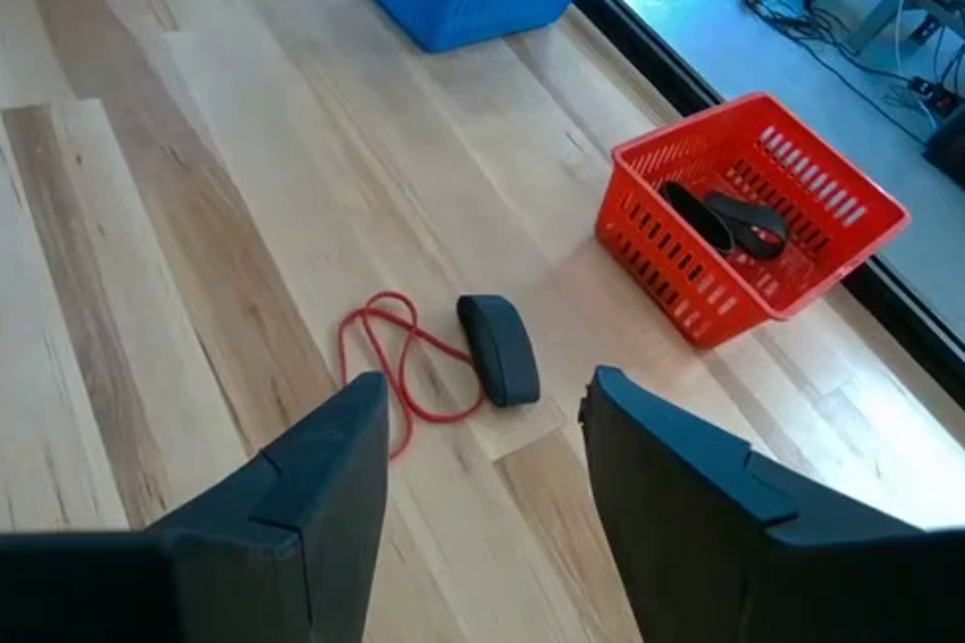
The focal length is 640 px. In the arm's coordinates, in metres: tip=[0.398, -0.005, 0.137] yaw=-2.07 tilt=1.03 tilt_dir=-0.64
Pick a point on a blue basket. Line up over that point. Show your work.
Blue basket: at (457, 8)
Where the gripper would land: (365, 588)
Gap right in the picture ~ 0.029 m
Gap up in the picture ~ 0.320 m
Picture right, in the arm's axes = (cos(yaw), sin(yaw)) = (cos(-2.07), sin(-2.07)) = (-0.479, -0.878)
Picture up, in the arm's axes = (-sin(yaw), cos(yaw)) = (0.878, -0.479)
Move = gap right * picture right + gap up * picture up = 0.029 * (-0.479, -0.878) + 0.320 * (0.878, -0.479) = (0.267, -0.179) m
Target = tip + move = (0.398, -0.005) + (0.267, -0.179) = (0.665, -0.184) m
Distance to move = sqrt(0.267**2 + (-0.179)**2) = 0.321 m
Lined up already (within 0.02 m)? 0.321 >= 0.02, so no
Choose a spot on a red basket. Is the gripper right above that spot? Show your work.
Red basket: at (740, 149)
Where the gripper would land: (365, 588)
Gap right in the picture ~ 0.218 m
Gap up in the picture ~ 0.262 m
Picture right, in the arm's axes = (cos(yaw), sin(yaw)) = (cos(-2.07), sin(-2.07)) = (-0.479, -0.878)
Picture up, in the arm's axes = (-sin(yaw), cos(yaw)) = (0.878, -0.479)
Move = gap right * picture right + gap up * picture up = 0.218 * (-0.479, -0.878) + 0.262 * (0.878, -0.479) = (0.126, -0.317) m
Target = tip + move = (0.398, -0.005) + (0.126, -0.317) = (0.524, -0.322) m
Distance to move = sqrt(0.126**2 + (-0.317)**2) = 0.341 m
Lined up (within 0.02 m)? 0.341 >= 0.02, so no
